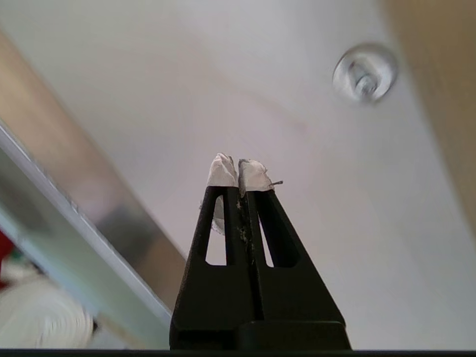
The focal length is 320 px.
The width across the round fitting works out to 5.7 centimetres.
The round fitting appears at a camera distance of 31.2 centimetres.
